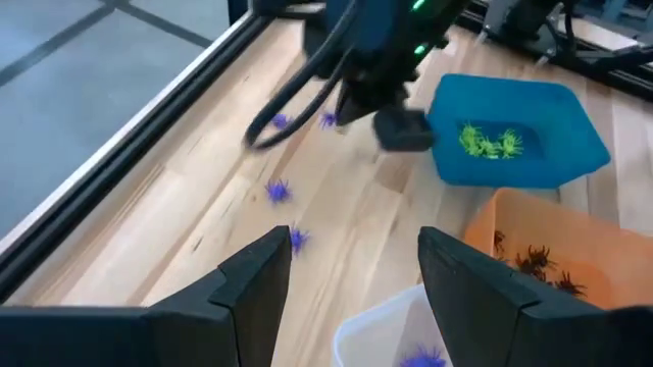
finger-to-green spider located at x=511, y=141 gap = 42.2 centimetres
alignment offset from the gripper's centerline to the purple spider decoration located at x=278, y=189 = 6.6 centimetres to the left, 7.1 centimetres down
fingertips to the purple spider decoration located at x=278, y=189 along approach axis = 24.2 centimetres
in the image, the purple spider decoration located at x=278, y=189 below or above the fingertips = above
